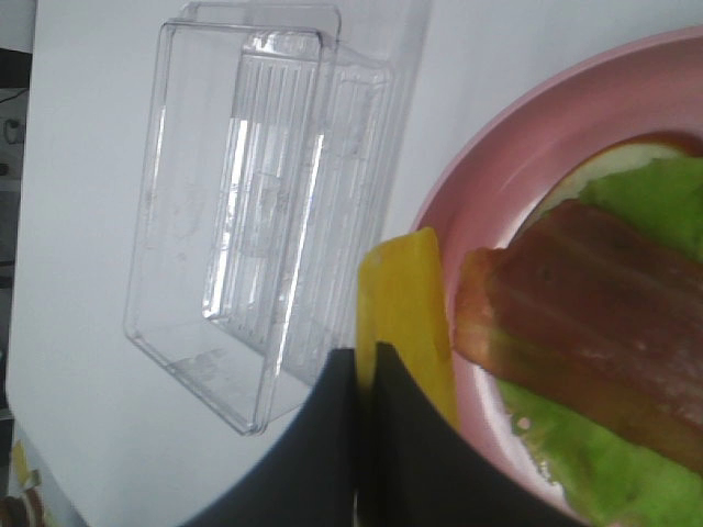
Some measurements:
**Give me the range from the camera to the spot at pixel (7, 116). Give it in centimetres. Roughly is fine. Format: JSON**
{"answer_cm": 277}

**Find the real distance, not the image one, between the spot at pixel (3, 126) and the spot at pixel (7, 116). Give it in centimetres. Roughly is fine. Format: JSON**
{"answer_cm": 7}

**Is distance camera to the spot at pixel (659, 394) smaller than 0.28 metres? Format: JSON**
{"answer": true}

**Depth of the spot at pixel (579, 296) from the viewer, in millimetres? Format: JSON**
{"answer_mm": 175}

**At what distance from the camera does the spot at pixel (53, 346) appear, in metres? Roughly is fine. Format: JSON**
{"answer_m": 0.55}

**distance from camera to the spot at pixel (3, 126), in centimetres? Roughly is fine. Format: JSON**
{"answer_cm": 280}

